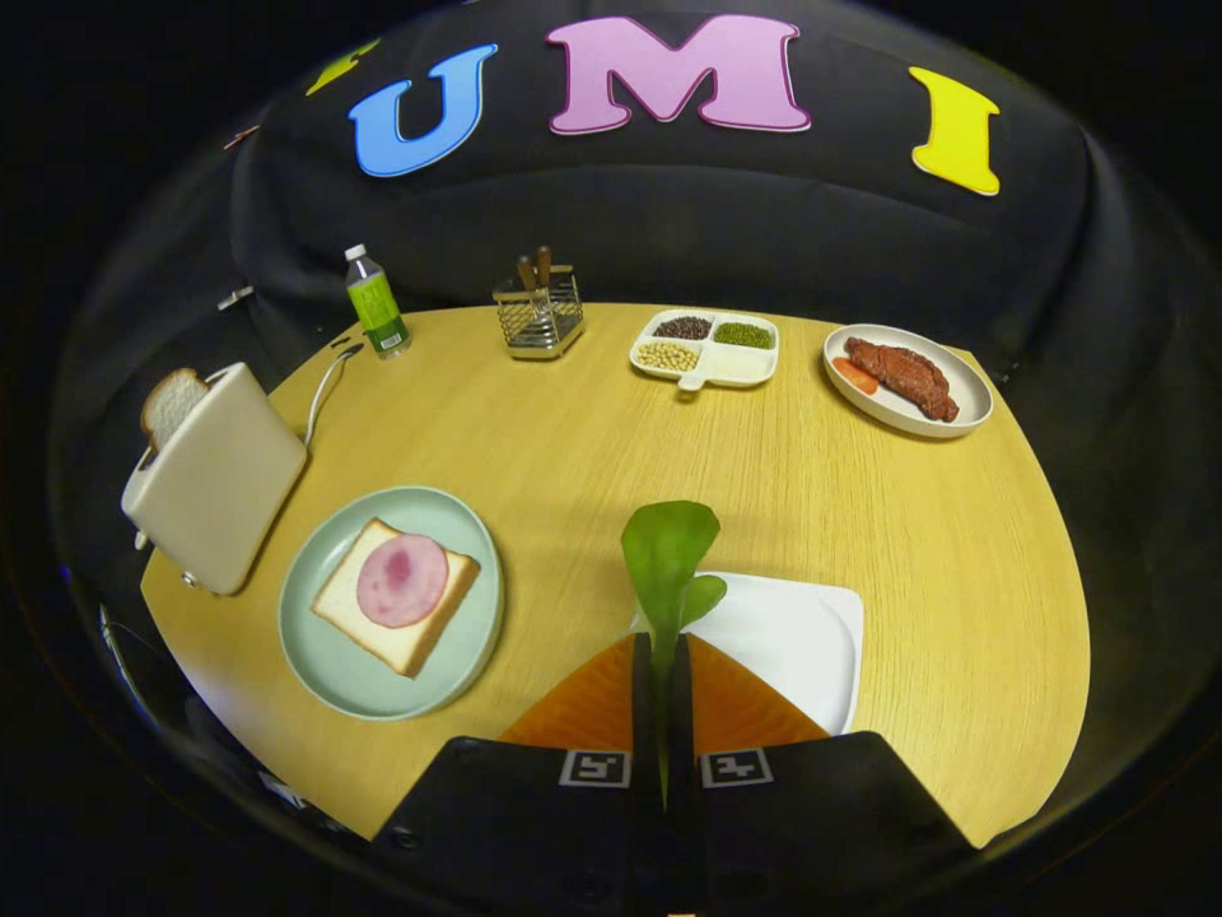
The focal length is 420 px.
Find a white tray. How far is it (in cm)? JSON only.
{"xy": [732, 364], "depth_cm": 42.7}
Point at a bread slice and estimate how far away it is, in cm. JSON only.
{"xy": [404, 645], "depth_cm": 20.5}
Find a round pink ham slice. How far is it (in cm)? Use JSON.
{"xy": [404, 568], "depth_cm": 24.2}
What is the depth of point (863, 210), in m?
0.424
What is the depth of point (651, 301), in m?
0.610
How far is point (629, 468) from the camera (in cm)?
34.5
